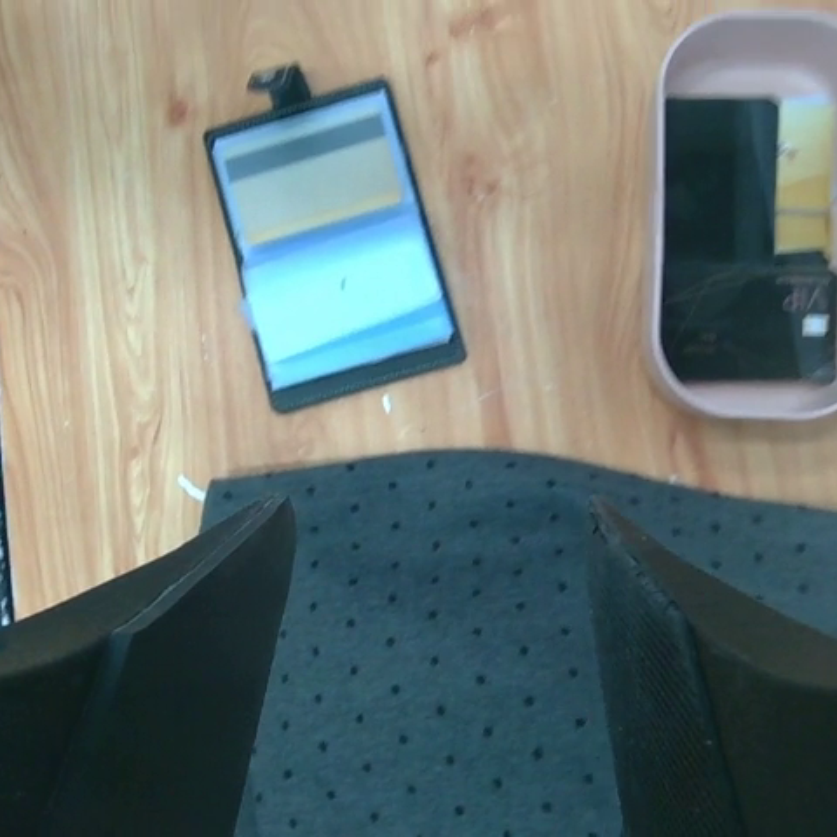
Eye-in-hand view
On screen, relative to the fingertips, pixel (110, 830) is lower.
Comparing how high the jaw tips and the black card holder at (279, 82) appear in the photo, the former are lower.
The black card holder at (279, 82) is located 0.317 meters from the end effector's fingertips.
